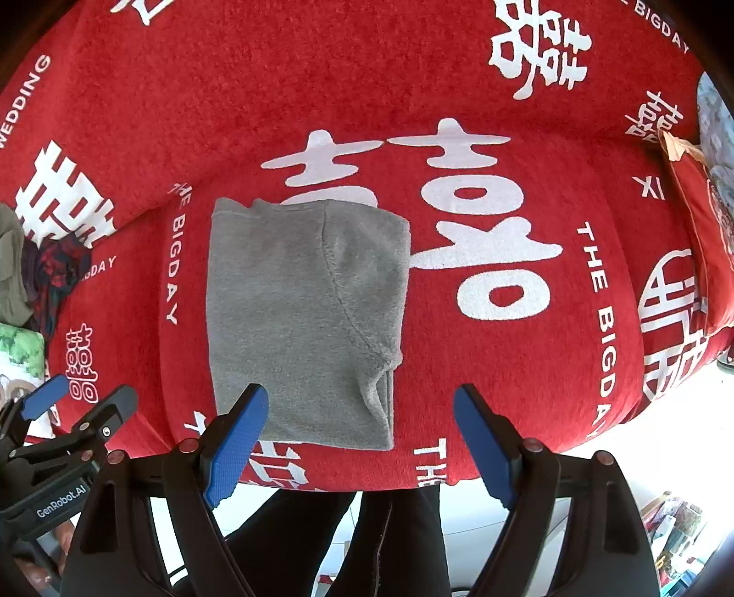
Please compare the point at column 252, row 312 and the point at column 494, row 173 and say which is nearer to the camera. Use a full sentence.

Depth-wise, of the point at column 252, row 312 and the point at column 494, row 173, the nearer is the point at column 252, row 312.

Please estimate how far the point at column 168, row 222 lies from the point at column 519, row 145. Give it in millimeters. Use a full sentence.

Between the point at column 168, row 222 and the point at column 519, row 145, the distance is 611 mm.

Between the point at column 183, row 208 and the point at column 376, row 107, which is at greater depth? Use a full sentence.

From the camera's viewpoint, the farther of the point at column 183, row 208 and the point at column 376, row 107 is the point at column 183, row 208.

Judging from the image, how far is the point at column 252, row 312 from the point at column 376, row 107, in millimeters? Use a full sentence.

The distance separating the point at column 252, row 312 and the point at column 376, row 107 is roughly 310 mm.

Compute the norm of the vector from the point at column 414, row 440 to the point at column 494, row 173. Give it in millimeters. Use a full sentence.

The real-world distance between the point at column 414, row 440 and the point at column 494, row 173 is approximately 361 mm.

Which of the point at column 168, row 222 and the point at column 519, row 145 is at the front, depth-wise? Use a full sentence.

From the camera's viewpoint, the closer of the point at column 168, row 222 and the point at column 519, row 145 is the point at column 519, row 145.

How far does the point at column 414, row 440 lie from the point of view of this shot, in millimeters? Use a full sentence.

From the viewpoint of this photo, the point at column 414, row 440 is 299 mm away.

